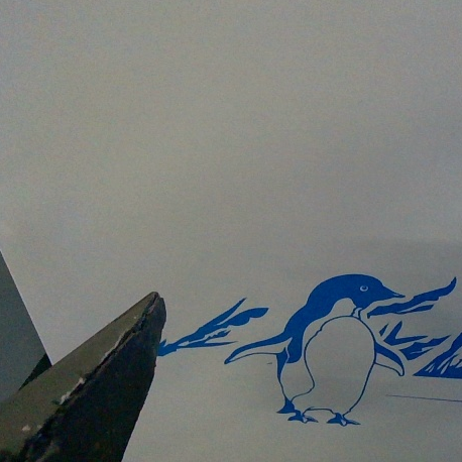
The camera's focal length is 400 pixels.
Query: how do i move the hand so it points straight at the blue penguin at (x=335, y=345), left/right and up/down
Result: right by 1.9 cm and down by 10.6 cm
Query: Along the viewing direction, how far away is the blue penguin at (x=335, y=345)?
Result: approx. 23.2 cm
